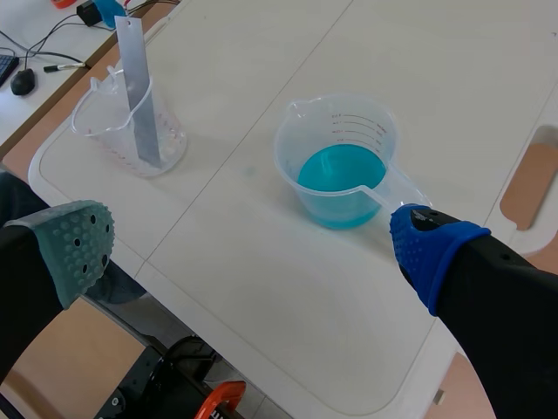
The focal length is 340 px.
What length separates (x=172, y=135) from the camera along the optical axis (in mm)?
367

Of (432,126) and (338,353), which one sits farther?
(432,126)

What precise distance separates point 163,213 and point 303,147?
0.174m

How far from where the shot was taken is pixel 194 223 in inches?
14.07

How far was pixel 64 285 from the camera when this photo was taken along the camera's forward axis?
0.093 m

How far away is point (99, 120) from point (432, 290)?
37.4 cm

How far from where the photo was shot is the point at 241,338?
11.63 inches

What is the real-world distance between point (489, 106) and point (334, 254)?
21.7cm

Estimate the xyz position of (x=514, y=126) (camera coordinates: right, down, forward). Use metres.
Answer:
(0.220, -0.078, 0.322)

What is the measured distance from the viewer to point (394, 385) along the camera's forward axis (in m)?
0.254

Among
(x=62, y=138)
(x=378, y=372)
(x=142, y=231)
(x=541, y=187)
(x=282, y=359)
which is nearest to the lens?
(x=378, y=372)

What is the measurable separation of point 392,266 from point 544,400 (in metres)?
0.234

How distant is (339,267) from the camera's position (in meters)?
0.303

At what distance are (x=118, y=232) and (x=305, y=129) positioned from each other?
23.6 centimetres

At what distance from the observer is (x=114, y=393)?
0.463 meters

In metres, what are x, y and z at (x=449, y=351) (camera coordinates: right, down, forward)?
(0.126, 0.109, 0.256)

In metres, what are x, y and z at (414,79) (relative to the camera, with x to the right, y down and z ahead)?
(0.143, -0.140, 0.371)

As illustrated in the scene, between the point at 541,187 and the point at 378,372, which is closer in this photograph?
the point at 378,372

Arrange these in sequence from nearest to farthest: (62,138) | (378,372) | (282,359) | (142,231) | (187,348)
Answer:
(378,372) → (282,359) → (142,231) → (62,138) → (187,348)

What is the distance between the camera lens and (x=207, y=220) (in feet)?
1.165

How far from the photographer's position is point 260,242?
13.02 inches

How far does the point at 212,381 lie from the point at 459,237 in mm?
563

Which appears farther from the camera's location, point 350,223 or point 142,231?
point 142,231
